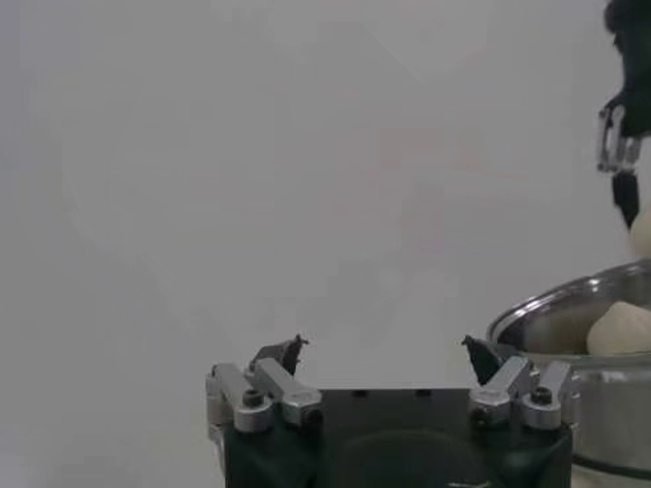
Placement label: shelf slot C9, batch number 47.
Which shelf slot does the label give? The label gives shelf slot C9.
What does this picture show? A robot gripper's wrist view of a plain pale surface, with a shiny metal pot holding a pale, rounded item at the right and part of another gripper above it.
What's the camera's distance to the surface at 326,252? Around 0.627 meters.
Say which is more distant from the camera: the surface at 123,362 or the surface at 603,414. The surface at 123,362.
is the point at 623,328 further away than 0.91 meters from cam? Nope.
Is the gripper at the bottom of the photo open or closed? It is open.
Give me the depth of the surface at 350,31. Around 0.644 meters.
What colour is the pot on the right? Silver.
